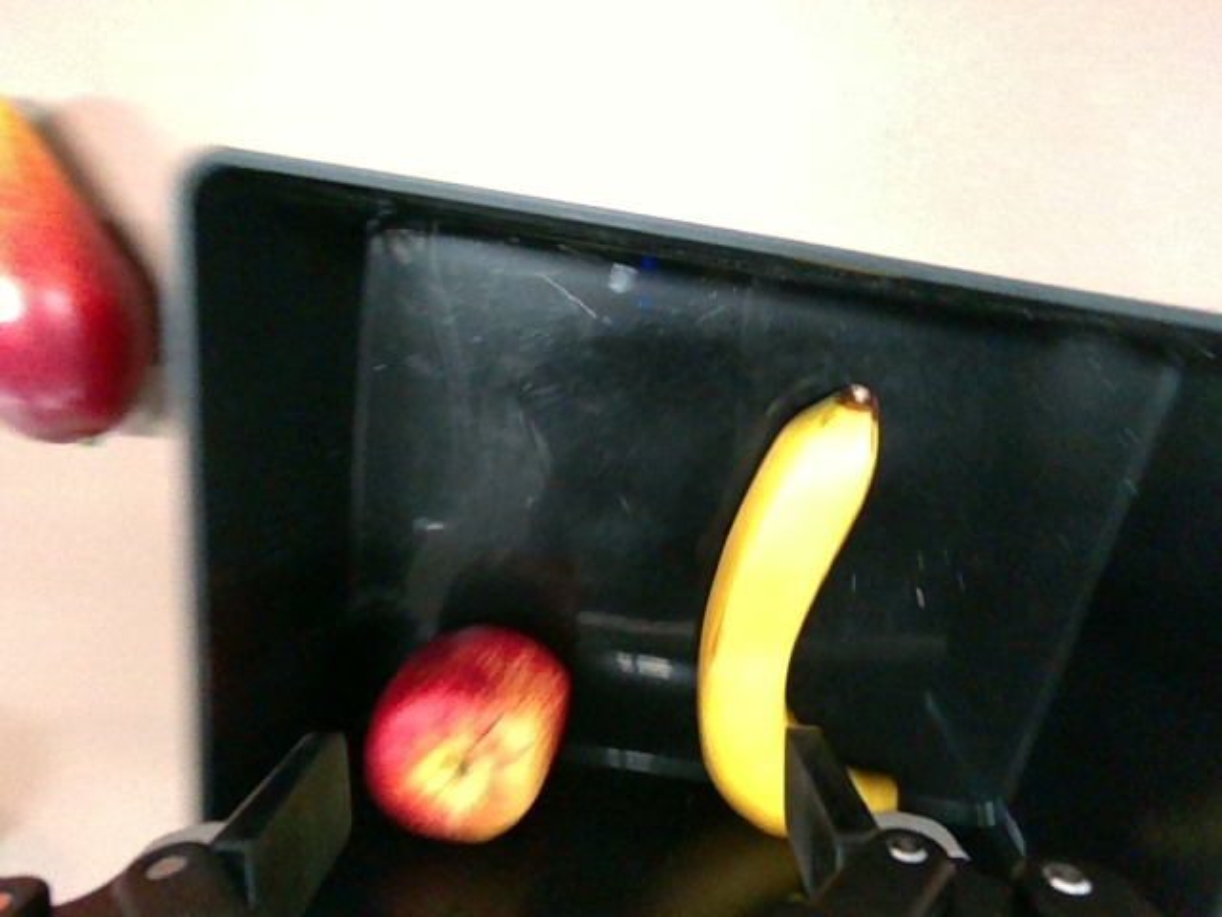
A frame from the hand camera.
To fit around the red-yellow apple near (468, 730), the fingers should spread 6.7 centimetres.
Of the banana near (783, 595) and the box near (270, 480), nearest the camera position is the box.
